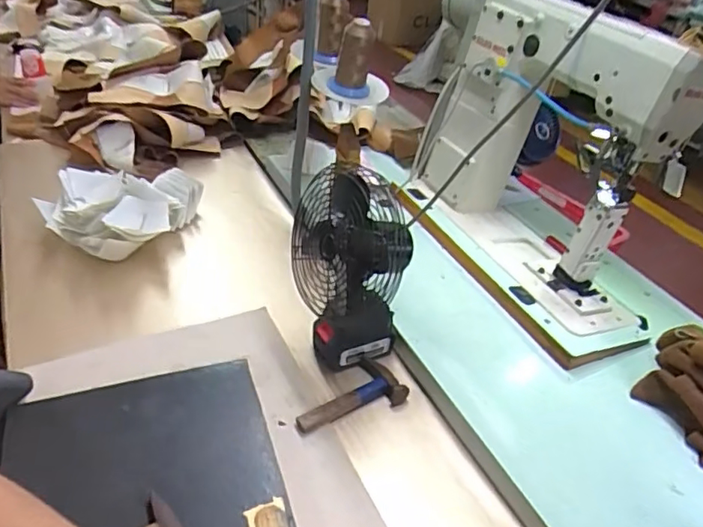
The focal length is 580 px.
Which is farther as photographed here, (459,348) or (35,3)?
(35,3)

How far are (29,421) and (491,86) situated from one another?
88.9 centimetres

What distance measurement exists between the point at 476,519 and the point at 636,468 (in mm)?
226

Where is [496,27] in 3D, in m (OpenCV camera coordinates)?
(0.262, -0.426, 1.038)

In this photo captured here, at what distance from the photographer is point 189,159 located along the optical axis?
1.251 metres

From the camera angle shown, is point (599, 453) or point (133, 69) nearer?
point (599, 453)

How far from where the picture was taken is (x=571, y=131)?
1.598 m

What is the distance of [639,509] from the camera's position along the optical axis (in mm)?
687

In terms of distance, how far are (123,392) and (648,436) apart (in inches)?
27.76

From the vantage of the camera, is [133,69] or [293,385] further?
[133,69]

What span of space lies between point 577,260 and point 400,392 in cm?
38.9

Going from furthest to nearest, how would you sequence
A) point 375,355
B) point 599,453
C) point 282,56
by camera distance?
point 282,56 → point 375,355 → point 599,453

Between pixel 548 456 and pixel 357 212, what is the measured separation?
1.341ft

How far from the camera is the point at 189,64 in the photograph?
1.327m

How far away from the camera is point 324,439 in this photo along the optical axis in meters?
0.755

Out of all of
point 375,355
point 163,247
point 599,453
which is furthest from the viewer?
point 163,247

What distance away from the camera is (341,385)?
831 millimetres

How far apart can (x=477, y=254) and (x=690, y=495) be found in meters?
0.477

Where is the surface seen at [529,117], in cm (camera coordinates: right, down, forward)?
(31.8, -26.2, 102.8)

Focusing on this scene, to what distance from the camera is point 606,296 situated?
993 millimetres

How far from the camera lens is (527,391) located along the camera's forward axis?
2.784ft

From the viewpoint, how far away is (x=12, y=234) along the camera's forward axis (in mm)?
1000

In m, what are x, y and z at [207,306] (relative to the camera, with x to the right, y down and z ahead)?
(-0.255, 0.076, 1.016)
